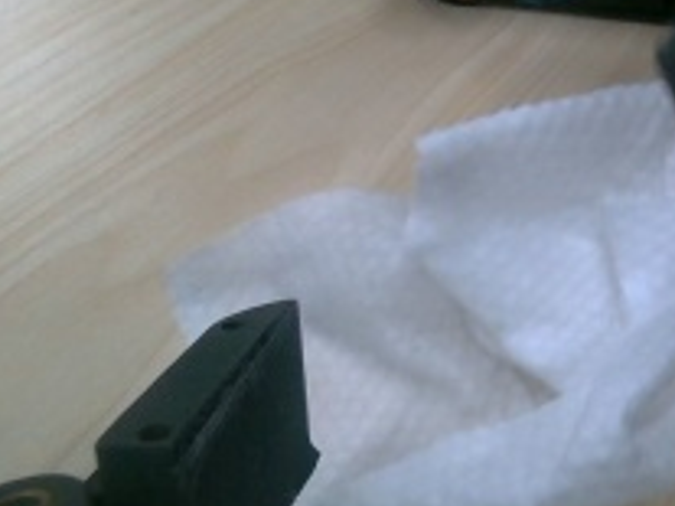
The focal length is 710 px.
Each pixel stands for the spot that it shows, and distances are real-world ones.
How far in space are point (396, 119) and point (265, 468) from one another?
12.0 centimetres

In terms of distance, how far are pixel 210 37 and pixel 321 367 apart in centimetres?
10.3

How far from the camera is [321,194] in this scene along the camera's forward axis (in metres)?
0.161

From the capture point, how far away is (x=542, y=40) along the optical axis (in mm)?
201

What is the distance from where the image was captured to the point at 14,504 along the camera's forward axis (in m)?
0.066

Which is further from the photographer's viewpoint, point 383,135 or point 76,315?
point 383,135

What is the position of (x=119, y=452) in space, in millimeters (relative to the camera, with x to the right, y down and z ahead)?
(-19, 18, 68)

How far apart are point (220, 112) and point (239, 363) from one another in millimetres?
115

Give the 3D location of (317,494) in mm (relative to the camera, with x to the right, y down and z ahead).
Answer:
(-3, 43, 127)

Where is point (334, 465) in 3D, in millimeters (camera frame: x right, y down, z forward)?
(0, 40, 134)

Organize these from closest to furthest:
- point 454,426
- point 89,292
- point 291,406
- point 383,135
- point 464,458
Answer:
1. point 291,406
2. point 464,458
3. point 454,426
4. point 89,292
5. point 383,135

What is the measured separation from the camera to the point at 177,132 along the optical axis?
0.184 m

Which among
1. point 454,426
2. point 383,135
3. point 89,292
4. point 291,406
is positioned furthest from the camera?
point 383,135

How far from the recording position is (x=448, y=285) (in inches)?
5.80

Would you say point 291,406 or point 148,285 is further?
point 148,285

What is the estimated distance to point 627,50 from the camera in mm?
199

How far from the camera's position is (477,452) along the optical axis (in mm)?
115

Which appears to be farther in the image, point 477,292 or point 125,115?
point 125,115

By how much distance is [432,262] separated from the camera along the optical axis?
15.0 cm

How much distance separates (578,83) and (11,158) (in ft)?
0.467

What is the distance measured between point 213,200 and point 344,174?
0.030 metres

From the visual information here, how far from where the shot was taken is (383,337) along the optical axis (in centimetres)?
14.8

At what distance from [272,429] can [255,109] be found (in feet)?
0.382
